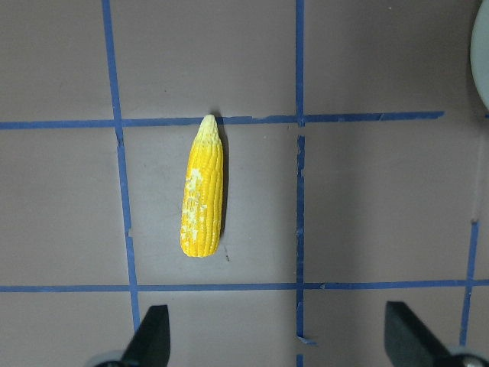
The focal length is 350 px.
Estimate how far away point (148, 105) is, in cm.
40.2
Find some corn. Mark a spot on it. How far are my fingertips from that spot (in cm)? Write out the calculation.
Where the fingertips would meet: at (273, 311), depth ≈ 16.0 cm
Corn: at (202, 191), depth ≈ 39.1 cm
Ahead = object depth − fingertip depth = 39.1 − 16.0 = 23.1 cm
Right of the fingertips ≈ -6.2 cm
Down from the fingertips ≈ -4.9 cm
Distance = √(ahead² + right² + down²) = √(23.1² + (-6.2)² + (-4.9)²) = 24.4 cm
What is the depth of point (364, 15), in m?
0.373
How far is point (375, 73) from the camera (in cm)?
38.7
